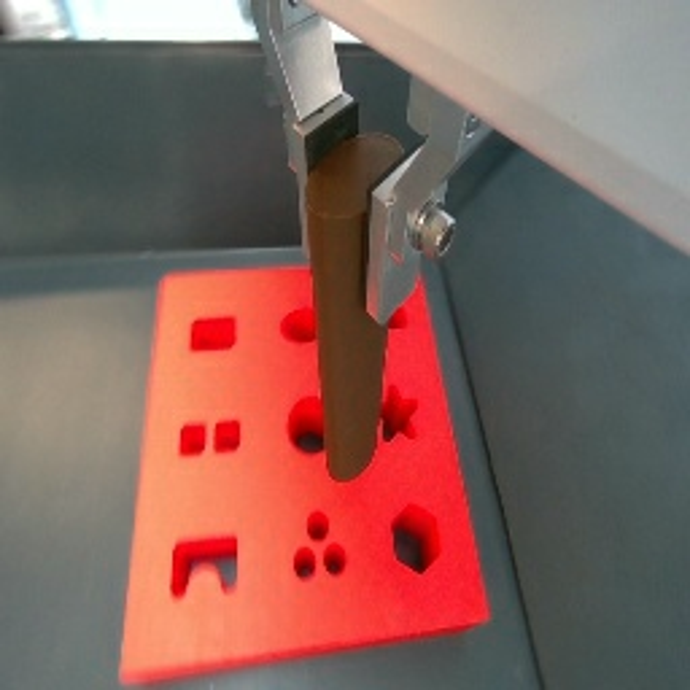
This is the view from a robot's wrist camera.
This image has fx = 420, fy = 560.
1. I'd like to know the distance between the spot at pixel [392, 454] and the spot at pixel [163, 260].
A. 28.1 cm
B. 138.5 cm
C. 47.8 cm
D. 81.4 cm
A.
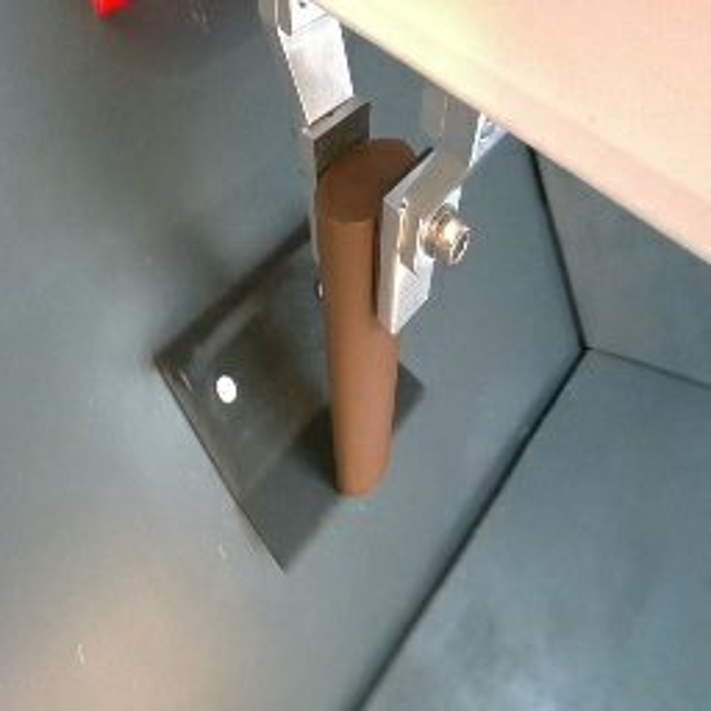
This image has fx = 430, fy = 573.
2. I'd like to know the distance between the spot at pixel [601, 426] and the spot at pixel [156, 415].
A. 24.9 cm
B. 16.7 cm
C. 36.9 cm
C.
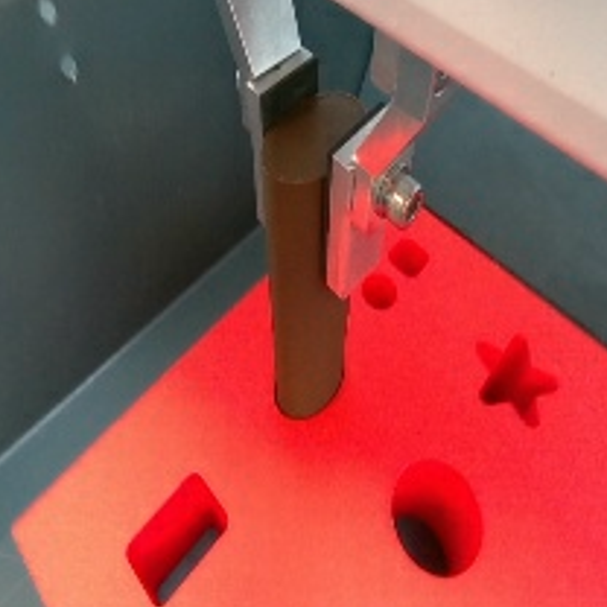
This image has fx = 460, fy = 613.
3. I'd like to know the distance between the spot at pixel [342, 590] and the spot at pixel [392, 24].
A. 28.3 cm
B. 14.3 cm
B.
